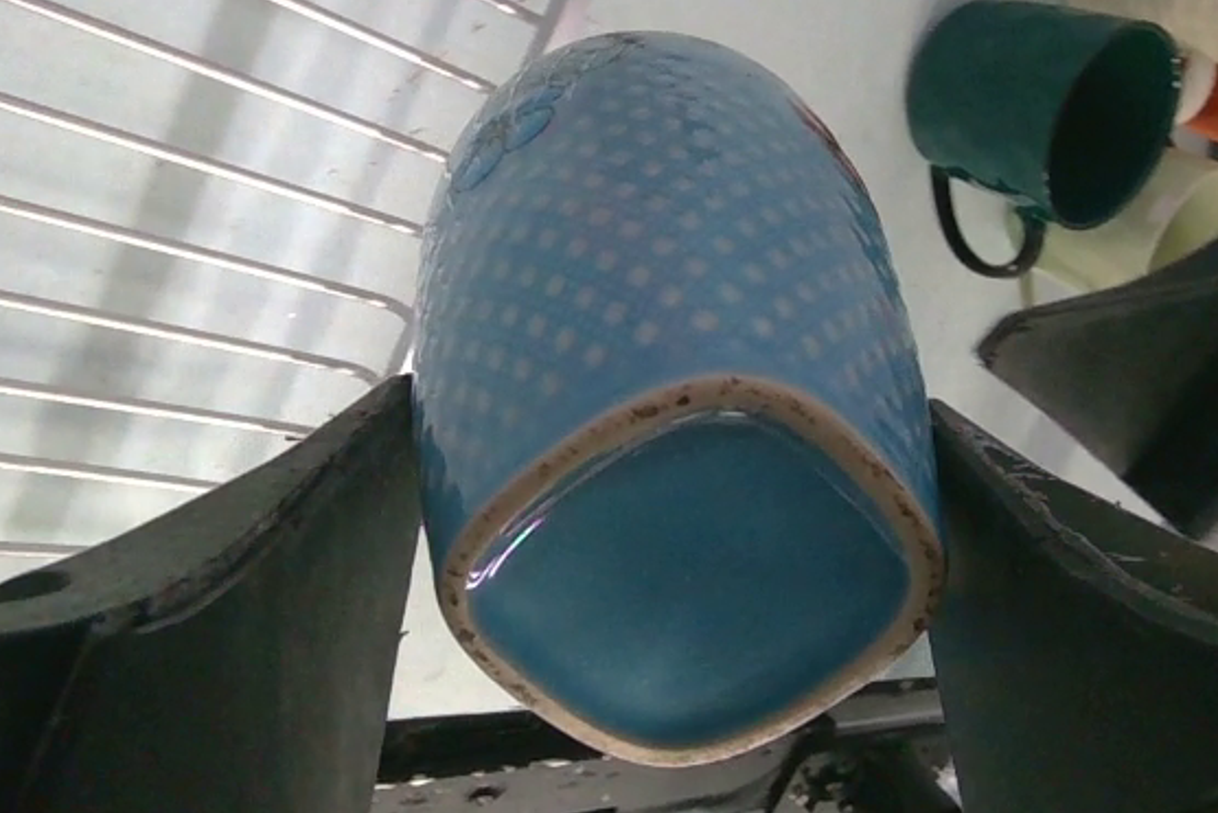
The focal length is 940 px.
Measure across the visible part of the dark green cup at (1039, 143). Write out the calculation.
Actual span ≈ 11.1 cm
Edges: (909, 120), (1155, 164)
Apparent span = √((1155 - 909)² + (164 - 120)²) = 250 px
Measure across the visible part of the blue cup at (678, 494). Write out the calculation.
Actual span ≈ 9.9 cm
Edges: (622, 36), (712, 760)
Apparent span = √((712 - 622)² + (760 - 36)²) = 730 px
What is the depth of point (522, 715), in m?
0.466
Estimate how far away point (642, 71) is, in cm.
13.3
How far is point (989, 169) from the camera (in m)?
0.403
